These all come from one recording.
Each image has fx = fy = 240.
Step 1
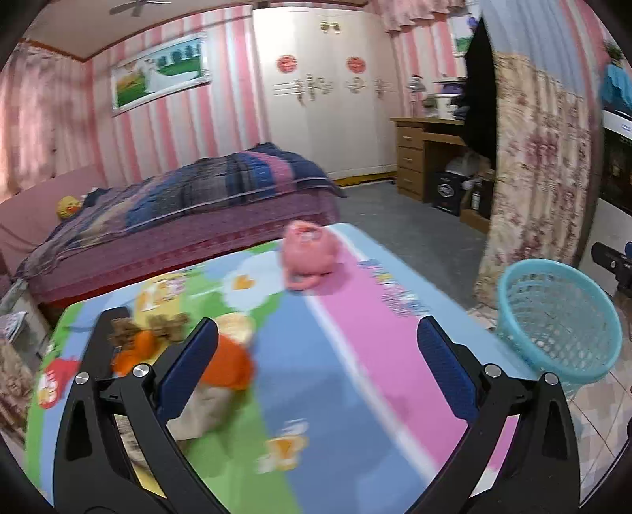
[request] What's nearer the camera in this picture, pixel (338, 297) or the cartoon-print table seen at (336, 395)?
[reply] The cartoon-print table seen at (336, 395) is closer.
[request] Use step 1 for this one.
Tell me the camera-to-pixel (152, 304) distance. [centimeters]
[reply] Approximately 33.5 cm.
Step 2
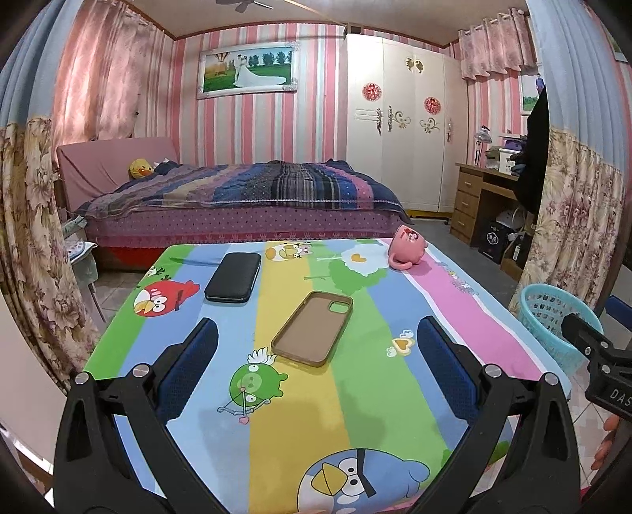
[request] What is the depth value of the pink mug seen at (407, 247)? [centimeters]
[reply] Its depth is about 49.1 cm.
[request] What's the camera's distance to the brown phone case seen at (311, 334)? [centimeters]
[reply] Maybe 32.1 cm.
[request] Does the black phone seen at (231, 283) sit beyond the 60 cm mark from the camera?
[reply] No.
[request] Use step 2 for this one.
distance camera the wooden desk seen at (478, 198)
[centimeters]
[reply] Roughly 177.7 cm from the viewpoint.
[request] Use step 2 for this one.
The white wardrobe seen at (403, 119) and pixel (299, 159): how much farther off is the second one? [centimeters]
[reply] Roughly 69.2 cm farther from the camera.
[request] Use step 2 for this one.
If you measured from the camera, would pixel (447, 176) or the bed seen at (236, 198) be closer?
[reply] It looks like the bed seen at (236, 198) is nearer.
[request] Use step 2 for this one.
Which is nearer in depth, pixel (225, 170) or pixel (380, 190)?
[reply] pixel (380, 190)
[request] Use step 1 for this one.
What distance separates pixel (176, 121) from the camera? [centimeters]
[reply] Around 222.3 cm.
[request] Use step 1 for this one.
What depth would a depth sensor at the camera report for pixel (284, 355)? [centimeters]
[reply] 25.0 cm from the camera.
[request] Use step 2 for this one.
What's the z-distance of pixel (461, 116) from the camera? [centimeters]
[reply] Its depth is about 227.1 cm.
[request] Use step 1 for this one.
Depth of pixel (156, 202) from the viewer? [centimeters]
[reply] Close to 96.2 cm.
